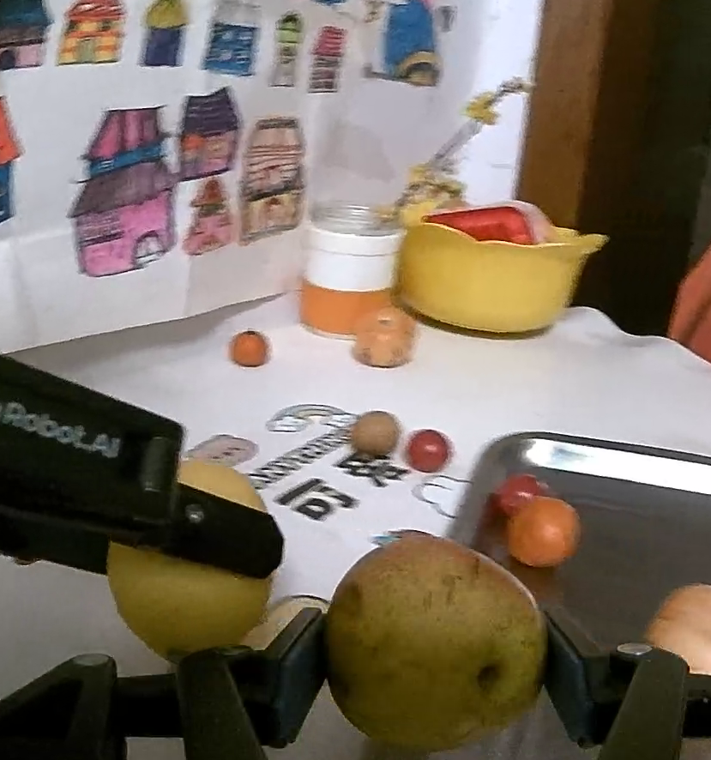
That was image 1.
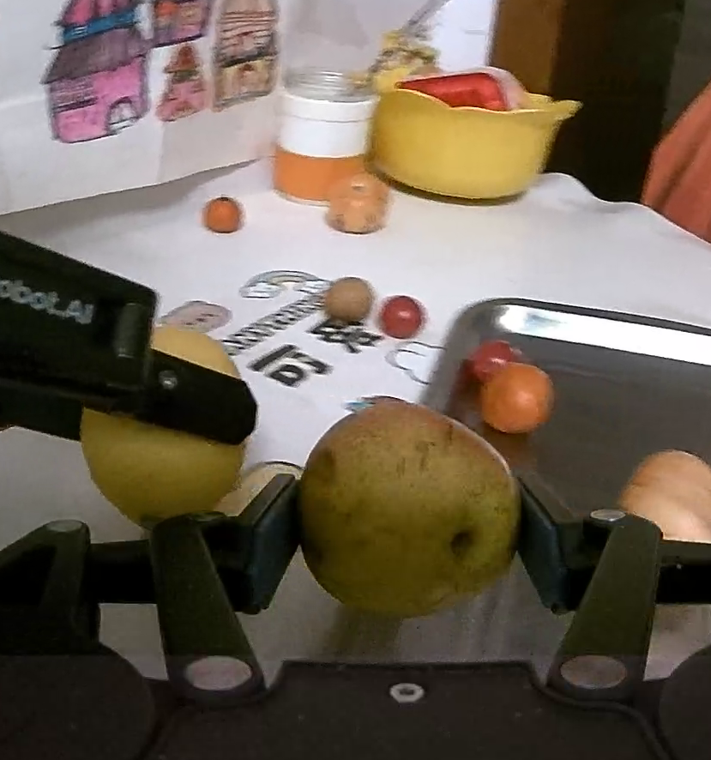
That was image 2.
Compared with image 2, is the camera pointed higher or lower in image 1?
higher
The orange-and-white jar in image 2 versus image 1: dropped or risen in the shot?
risen
